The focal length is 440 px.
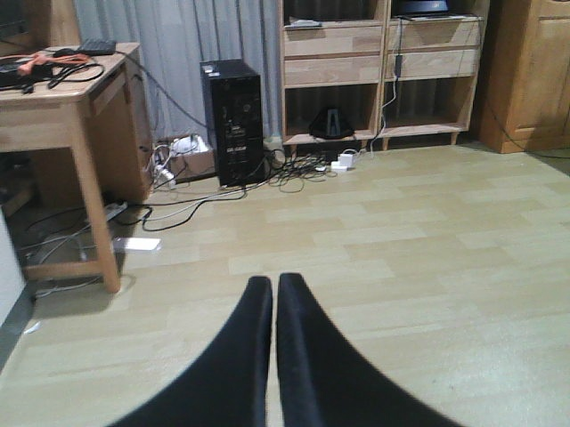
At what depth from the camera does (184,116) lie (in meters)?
2.912

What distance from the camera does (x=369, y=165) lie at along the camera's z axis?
2.622 meters

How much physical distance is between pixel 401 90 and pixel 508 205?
1.223 m

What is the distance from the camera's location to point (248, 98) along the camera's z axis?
2217mm

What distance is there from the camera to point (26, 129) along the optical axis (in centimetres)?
135.2

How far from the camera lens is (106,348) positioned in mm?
1369

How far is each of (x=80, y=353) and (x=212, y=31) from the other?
2.042 meters

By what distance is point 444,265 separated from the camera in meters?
1.691

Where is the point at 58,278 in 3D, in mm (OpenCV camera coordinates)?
(-834, 321, 1706)

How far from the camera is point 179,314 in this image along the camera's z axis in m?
1.495

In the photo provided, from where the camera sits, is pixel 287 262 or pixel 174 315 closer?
pixel 174 315

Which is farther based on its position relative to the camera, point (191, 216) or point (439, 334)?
point (191, 216)

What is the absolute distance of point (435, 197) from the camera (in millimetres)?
2210

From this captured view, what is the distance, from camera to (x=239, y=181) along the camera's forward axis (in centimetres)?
240.3

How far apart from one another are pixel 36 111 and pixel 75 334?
0.713 m

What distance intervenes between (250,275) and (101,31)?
1896 millimetres

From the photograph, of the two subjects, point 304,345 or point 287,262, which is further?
point 287,262

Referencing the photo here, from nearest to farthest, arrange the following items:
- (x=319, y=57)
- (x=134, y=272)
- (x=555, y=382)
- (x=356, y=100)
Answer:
(x=555, y=382)
(x=134, y=272)
(x=319, y=57)
(x=356, y=100)

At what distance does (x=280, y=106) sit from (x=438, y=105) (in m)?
1.182

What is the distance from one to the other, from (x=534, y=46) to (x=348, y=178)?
4.069 feet

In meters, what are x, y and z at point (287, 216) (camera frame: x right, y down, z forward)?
(0.057, 0.101, 2.082)

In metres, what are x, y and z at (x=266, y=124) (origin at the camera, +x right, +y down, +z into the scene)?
(-0.058, -0.491, 3.020)

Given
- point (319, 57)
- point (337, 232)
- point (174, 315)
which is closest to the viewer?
point (174, 315)
